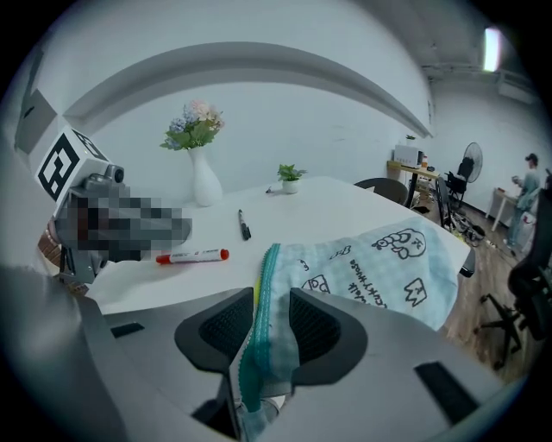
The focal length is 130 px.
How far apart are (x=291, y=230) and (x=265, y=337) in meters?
0.173

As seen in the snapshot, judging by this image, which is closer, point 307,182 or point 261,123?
point 307,182

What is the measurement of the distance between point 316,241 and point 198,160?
0.430m

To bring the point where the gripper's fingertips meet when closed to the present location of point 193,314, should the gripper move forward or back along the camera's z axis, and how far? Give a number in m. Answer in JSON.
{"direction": "back", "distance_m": 0.051}

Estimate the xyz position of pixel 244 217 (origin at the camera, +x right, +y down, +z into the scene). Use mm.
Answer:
(-69, -14, 308)

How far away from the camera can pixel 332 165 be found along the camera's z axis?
89.6 cm

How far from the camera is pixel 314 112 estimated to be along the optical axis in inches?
26.33

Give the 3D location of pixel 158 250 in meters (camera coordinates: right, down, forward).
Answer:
(-0.246, 0.058, 0.223)

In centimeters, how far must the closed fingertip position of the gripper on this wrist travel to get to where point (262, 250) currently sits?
9.0

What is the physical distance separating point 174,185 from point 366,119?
61.12 inches

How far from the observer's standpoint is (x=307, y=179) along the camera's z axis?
55.7cm

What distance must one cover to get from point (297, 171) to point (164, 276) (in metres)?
0.408

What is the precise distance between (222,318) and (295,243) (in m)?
0.154

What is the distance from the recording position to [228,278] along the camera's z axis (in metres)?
0.155

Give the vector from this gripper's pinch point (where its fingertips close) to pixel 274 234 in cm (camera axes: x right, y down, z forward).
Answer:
(0.9, -3.4, 12.3)

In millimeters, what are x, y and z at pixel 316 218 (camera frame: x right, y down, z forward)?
(88, -10, 257)

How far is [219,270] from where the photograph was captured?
0.550ft

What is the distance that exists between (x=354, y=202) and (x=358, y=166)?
1017 millimetres

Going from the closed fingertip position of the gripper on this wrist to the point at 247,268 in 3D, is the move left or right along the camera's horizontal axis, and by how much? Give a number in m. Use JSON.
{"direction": "left", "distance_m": 0.027}

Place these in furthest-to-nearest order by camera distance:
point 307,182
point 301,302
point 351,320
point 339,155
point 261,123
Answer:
point 339,155, point 261,123, point 307,182, point 301,302, point 351,320

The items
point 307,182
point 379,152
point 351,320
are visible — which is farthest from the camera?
point 379,152

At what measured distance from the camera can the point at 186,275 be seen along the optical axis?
162 millimetres

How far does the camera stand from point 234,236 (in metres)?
0.242

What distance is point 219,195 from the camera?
442 millimetres

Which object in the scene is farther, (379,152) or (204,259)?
(379,152)

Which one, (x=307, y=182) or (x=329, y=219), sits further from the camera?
(x=307, y=182)

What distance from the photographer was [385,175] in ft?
4.118
